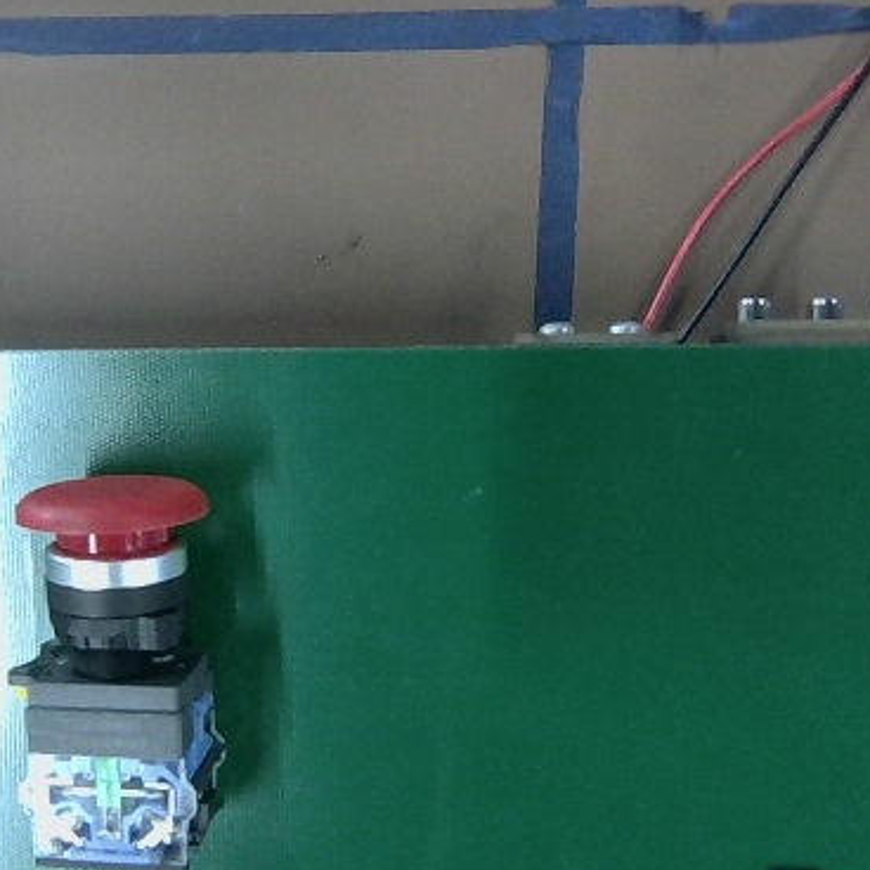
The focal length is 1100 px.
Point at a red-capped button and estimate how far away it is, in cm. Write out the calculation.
Pixel: (114, 514)
Edge pixels: (17, 516), (202, 516)
Span in pixels = 202 − 17 = 185 px
True span ≈ 3.8 cm
Distance from the camera = focal length × true span / span in pixels = 1100 × 3.8 / 185 = 22.6 cm
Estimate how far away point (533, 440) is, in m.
0.235
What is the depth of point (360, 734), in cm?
24.6
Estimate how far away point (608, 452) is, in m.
0.234
